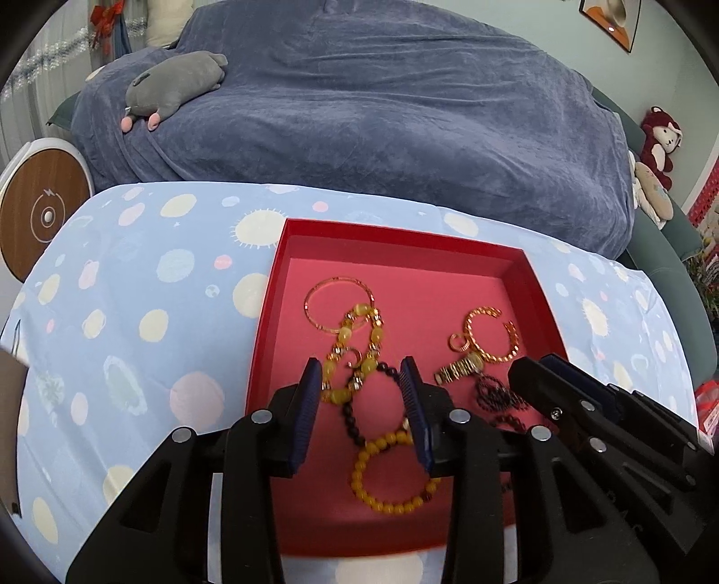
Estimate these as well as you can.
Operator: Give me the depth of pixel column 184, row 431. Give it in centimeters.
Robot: 6.5 centimeters
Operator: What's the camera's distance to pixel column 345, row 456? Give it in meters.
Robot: 0.165 meters
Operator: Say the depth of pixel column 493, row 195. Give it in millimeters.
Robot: 718 millimeters
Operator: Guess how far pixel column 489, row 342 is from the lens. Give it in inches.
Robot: 9.3 inches
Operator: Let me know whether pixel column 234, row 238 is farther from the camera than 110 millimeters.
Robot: yes
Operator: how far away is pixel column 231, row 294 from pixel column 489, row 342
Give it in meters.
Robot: 0.240 meters
